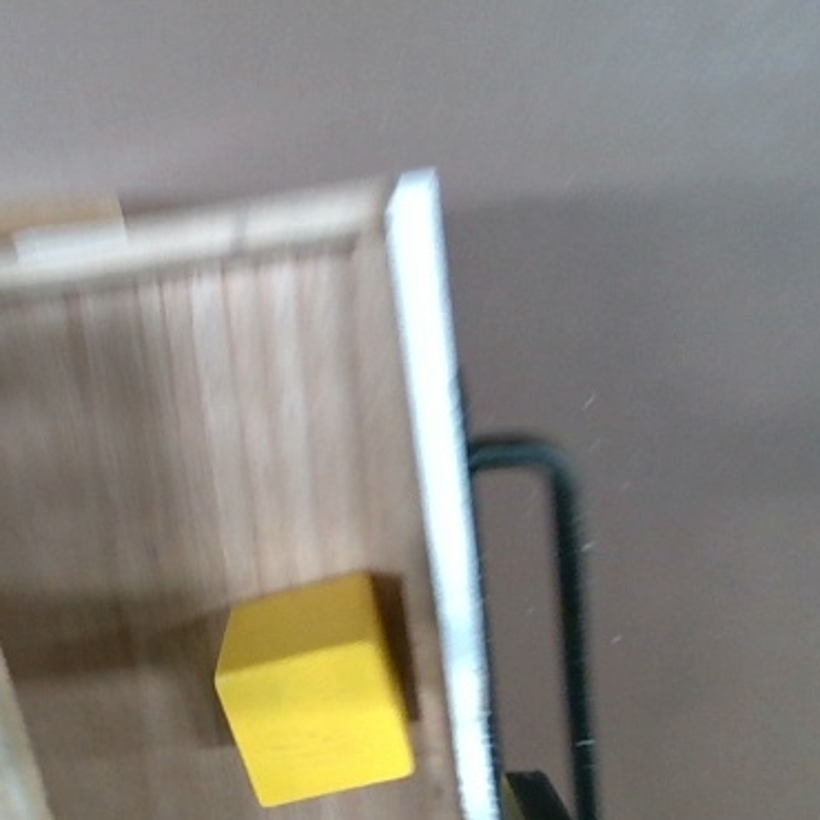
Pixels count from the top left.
What is the depth value of the yellow block at pixel <315, 690>? Give it in millimeters. Digits only.
249
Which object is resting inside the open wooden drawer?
the yellow block
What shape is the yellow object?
a cube-like block
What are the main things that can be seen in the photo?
a wooden drawer, a block and a dark handle
Test item: indicate whether the yellow block at pixel <315, 690> is located left or right of the gripper.
right
